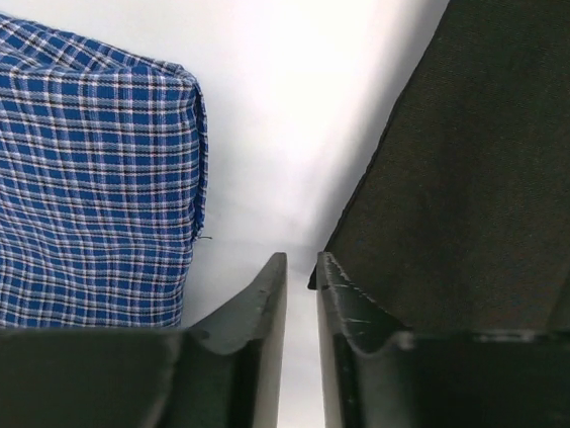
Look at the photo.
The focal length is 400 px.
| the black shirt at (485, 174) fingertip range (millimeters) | 72 |
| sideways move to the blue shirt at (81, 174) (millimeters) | 72 left |
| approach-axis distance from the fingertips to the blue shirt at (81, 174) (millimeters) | 11 |
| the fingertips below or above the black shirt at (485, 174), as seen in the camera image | below |
